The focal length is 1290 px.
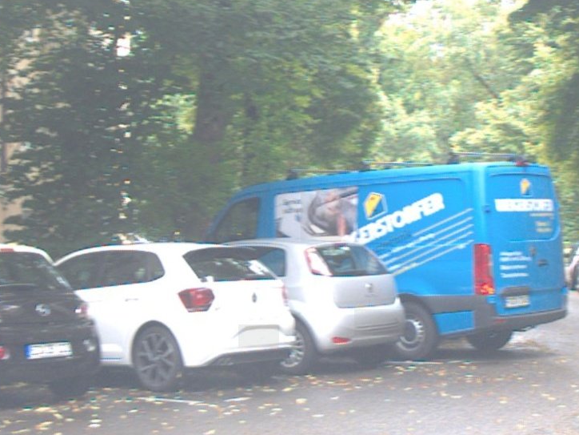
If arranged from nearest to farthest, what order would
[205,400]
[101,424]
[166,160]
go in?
[101,424]
[205,400]
[166,160]

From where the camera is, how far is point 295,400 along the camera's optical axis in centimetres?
1188

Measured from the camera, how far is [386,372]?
574 inches

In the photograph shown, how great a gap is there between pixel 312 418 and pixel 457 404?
1.69 m

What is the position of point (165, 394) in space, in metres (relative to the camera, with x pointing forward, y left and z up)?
(12.60, 1.21, -1.65)

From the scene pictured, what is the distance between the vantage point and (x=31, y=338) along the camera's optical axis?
11297 mm

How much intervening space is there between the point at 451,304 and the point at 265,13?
457cm

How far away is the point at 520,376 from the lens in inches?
559

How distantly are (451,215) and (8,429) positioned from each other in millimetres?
7151

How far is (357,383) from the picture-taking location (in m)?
13.2

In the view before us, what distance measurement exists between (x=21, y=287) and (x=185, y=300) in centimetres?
185

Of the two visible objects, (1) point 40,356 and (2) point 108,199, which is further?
(2) point 108,199

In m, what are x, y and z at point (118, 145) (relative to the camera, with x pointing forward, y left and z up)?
(17.52, 2.34, 0.93)

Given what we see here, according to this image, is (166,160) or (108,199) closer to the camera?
(108,199)

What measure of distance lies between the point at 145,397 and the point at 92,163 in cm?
605

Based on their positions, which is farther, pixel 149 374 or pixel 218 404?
pixel 149 374

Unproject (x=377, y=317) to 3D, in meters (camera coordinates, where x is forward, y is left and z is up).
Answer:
(14.71, -0.99, -1.07)

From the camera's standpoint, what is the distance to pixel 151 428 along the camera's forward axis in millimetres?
9921

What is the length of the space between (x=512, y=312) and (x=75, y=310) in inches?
237

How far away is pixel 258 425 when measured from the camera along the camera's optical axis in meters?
10.1

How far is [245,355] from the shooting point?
507 inches

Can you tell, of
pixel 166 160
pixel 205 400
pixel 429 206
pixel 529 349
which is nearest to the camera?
pixel 205 400

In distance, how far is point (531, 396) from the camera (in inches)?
494
